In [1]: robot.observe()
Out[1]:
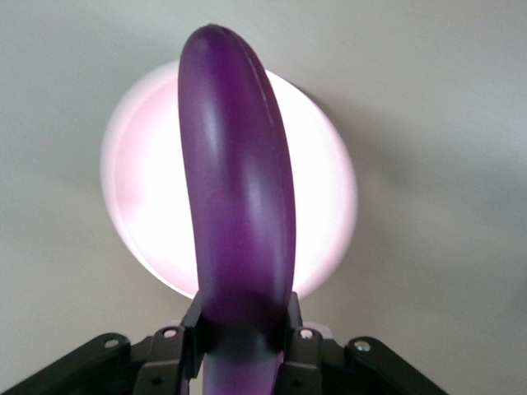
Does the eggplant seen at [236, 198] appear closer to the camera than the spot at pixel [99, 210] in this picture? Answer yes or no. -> Yes.
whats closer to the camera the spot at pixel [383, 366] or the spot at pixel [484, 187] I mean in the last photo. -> The spot at pixel [383, 366].
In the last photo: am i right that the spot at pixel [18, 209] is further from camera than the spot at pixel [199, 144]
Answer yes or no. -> Yes.
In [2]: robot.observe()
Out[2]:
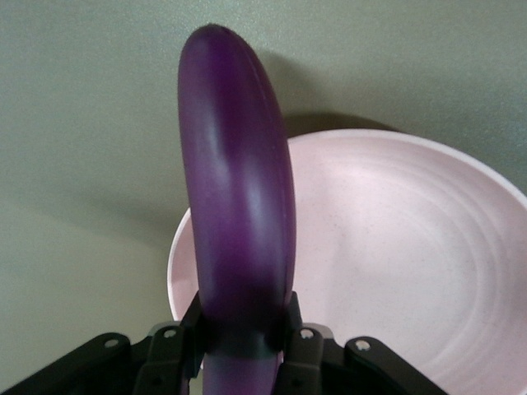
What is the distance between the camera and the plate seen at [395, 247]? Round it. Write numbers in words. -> Seventeen centimetres.
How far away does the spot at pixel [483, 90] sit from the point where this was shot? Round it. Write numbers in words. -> Fourteen centimetres.
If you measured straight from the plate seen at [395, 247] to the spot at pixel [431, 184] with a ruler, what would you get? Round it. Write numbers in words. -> Four centimetres.
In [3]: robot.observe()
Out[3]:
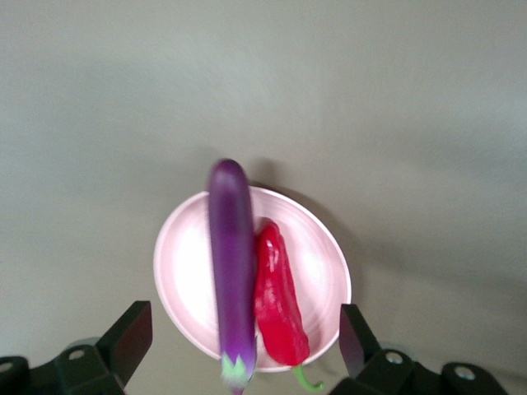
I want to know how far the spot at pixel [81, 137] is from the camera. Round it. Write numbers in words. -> Thirty-five centimetres.
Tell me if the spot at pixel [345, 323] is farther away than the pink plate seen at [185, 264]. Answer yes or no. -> No.
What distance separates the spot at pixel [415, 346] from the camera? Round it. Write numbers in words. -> Thirty-one centimetres.
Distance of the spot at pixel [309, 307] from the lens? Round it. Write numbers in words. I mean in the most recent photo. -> Thirty-two centimetres.
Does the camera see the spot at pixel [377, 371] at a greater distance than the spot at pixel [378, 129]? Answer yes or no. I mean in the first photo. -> No.
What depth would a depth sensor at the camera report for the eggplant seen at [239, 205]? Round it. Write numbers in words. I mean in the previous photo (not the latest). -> Ten centimetres.
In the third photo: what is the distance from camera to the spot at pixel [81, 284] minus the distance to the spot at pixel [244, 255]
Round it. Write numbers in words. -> Thirteen centimetres.
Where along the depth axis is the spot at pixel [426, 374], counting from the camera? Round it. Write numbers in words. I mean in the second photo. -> Nineteen centimetres.
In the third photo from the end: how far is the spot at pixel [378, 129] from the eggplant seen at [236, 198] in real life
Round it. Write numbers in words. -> Seventeen centimetres.
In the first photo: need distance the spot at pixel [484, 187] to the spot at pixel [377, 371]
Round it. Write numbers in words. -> Nineteen centimetres.
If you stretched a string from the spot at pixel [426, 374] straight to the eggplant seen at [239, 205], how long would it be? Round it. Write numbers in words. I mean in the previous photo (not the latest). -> Seventeen centimetres.
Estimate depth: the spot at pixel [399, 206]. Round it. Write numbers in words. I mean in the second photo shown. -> Sixteen centimetres.
